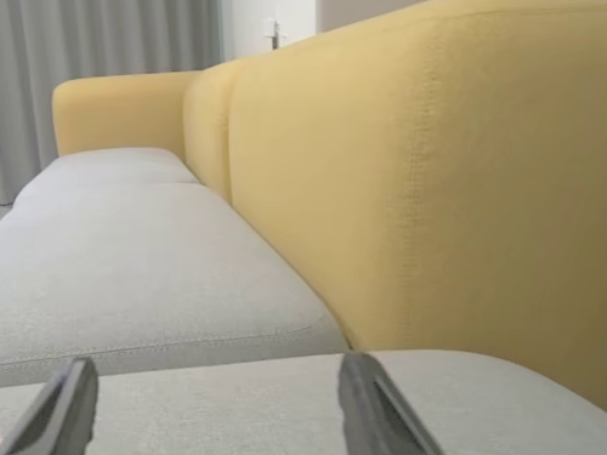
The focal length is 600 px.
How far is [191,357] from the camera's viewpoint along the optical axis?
2.059 feet

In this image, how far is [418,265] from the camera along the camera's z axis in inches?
26.95

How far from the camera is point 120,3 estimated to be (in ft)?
11.831

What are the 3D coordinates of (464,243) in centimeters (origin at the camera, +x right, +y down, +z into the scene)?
(16.9, 1.9, 67.7)

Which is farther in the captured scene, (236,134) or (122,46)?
(122,46)

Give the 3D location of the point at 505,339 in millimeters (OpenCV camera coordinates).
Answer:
(227, 128, 707)

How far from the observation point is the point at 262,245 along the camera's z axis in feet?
3.306

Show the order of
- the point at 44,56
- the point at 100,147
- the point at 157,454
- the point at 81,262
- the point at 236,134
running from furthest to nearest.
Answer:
1. the point at 44,56
2. the point at 100,147
3. the point at 236,134
4. the point at 81,262
5. the point at 157,454

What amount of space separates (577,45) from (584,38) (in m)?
0.011

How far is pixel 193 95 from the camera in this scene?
8.114 feet

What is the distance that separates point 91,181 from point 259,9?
1.284m

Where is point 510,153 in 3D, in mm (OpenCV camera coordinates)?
(207, -72, 667)

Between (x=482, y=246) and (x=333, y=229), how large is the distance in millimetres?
217

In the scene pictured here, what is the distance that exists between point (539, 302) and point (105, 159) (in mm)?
1957

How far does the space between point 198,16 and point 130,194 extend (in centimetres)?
259.8

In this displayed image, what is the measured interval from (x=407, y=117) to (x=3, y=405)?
1.604 feet

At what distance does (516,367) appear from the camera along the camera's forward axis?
0.530m

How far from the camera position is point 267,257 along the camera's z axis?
91.9cm

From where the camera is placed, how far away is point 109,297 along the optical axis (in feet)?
2.314

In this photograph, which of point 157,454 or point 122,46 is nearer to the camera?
point 157,454

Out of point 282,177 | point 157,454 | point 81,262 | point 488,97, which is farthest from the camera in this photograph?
point 282,177

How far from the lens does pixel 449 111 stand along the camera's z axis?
2.153ft

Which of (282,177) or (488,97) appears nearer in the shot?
(488,97)
